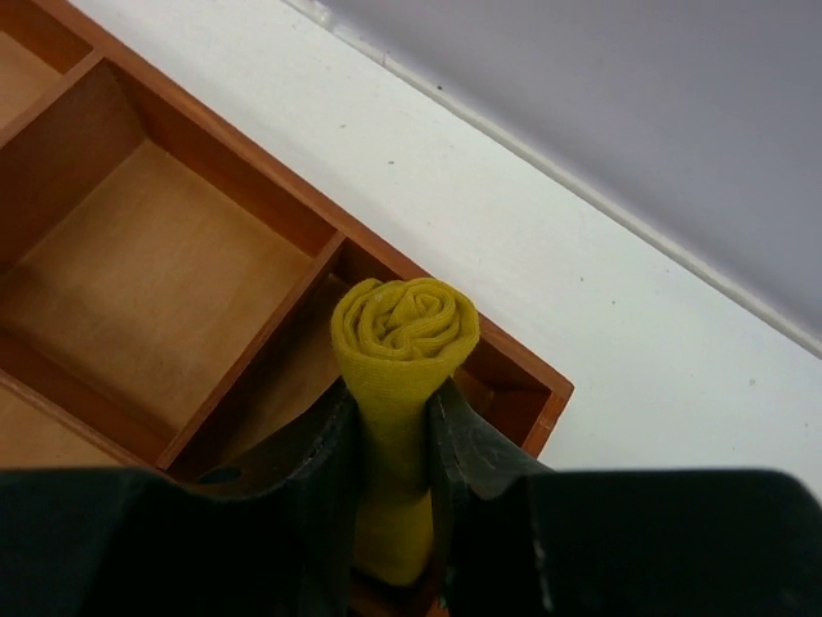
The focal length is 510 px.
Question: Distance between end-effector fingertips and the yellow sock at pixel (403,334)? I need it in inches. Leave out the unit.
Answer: 1.5

